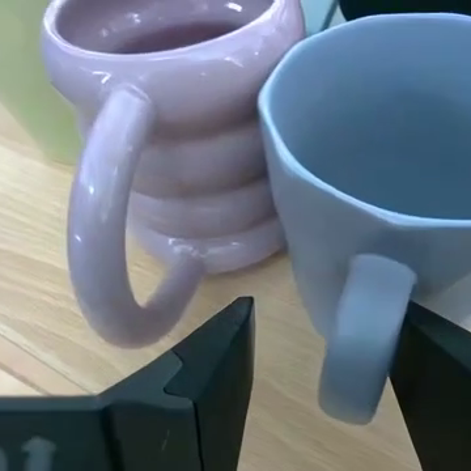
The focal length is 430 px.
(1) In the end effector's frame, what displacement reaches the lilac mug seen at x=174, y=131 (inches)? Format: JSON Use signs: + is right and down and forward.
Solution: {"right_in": -1.6, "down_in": -1.7, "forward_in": 1.4}
